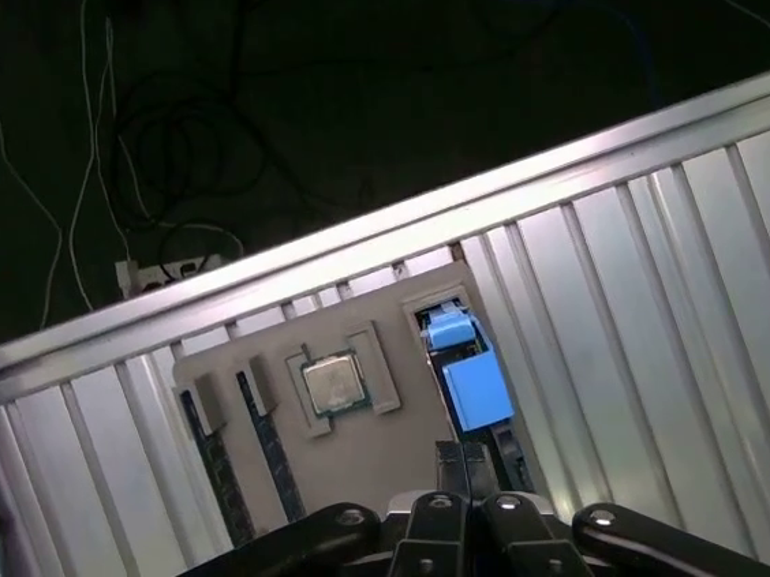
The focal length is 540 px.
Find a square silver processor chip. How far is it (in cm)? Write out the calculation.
Location: (333, 382)
Opposite edges: (326, 357), (342, 409)
Apparent size = √((342 − 326)² + (409 − 357)²) = 54 px
Physical size ≈ 3.5 cm
Depth = focal length × physical size / apparent size = 540 × 3.5 / 54 = 35.0 cm
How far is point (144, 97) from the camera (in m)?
1.195
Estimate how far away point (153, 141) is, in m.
1.197
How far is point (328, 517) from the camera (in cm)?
10.6
